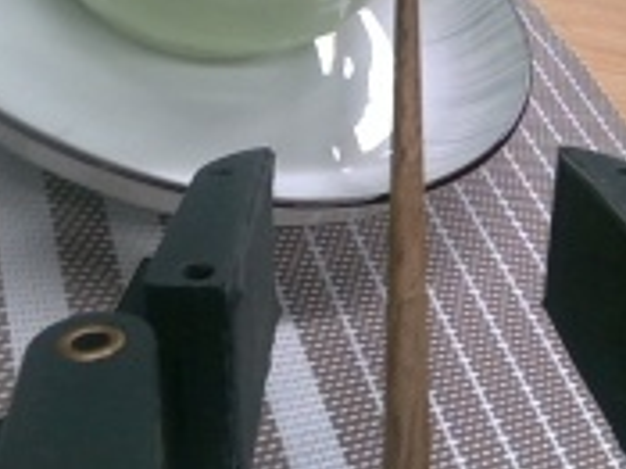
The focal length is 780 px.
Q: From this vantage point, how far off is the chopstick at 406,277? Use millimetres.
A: The chopstick at 406,277 sits about 135 mm away.
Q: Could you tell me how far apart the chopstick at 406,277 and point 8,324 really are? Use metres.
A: Around 0.074 m, point to point.
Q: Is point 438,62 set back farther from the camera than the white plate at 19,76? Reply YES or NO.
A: YES
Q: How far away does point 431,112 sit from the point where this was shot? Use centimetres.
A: About 21.5 cm.
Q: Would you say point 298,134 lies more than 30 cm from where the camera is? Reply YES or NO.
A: NO
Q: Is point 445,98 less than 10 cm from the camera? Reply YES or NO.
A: NO
